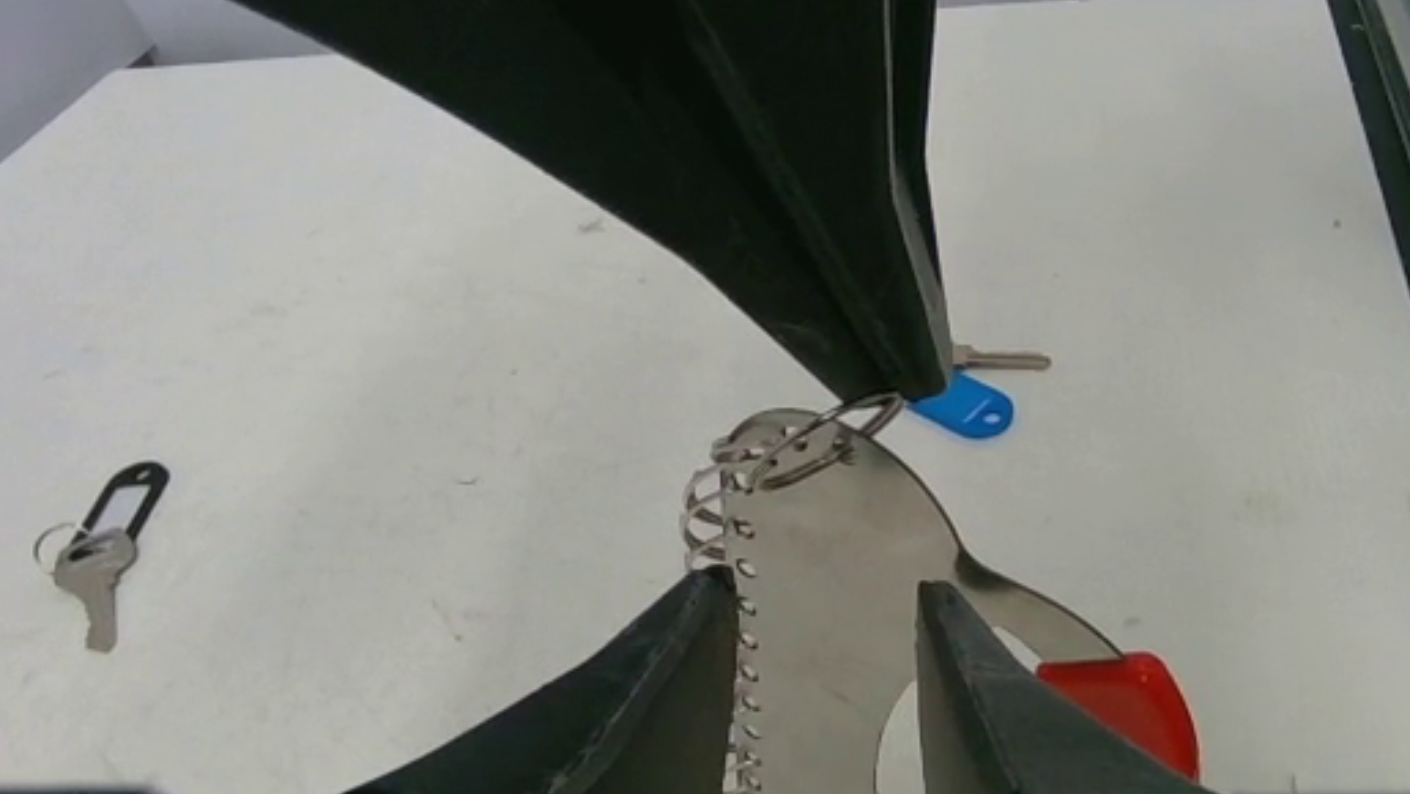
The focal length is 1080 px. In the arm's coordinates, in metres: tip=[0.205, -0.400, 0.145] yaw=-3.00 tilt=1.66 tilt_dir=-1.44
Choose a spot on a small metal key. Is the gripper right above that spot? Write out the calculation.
Small metal key: pixel (88, 570)
Going straight down, the gripper lands at: (817, 598)
Gap right in the image ≈ -0.277 m
Gap up in the image ≈ 0.135 m
Image right, in the arm's axes = (cos(yaw), sin(yaw)) = (cos(-3.00), sin(-3.00)) = (-0.990, -0.141)
Image up, in the arm's axes = (-sin(yaw), cos(yaw)) = (0.141, -0.990)
Move = gap right × image right + gap up × image up = -0.277 × (-0.990, -0.141) + 0.135 × (0.141, -0.990) = (0.293, -0.095) m
Goal = tip + move = (0.205, -0.400) + (0.293, -0.095) = (0.498, -0.495) m
Distance to move = √(0.293² + (-0.095)²) = 0.308 m
Lined up (within 0.02 m)? 0.308 ≥ 0.02, so no
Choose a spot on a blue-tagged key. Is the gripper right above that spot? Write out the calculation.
Blue-tagged key: pixel (973, 409)
Going straight down, the gripper lands at: (817, 598)
Gap right in the image ≈ 0.025 m
Gap up in the image ≈ 0.171 m
Image right, in the arm's axes = (cos(yaw), sin(yaw)) = (cos(-3.00), sin(-3.00)) = (-0.990, -0.141)
Image up, in the arm's axes = (-sin(yaw), cos(yaw)) = (0.141, -0.990)
Move = gap right × image right + gap up × image up = 0.025 × (-0.990, -0.141) + 0.171 × (0.141, -0.990) = (-0.001, -0.173) m
Goal = tip + move = (0.205, -0.400) + (-0.001, -0.173) = (0.204, -0.573) m
Distance to move = √((-0.001)² + (-0.173)²) = 0.173 m
Lined up (within 0.02 m)? 0.173 ≥ 0.02, so no
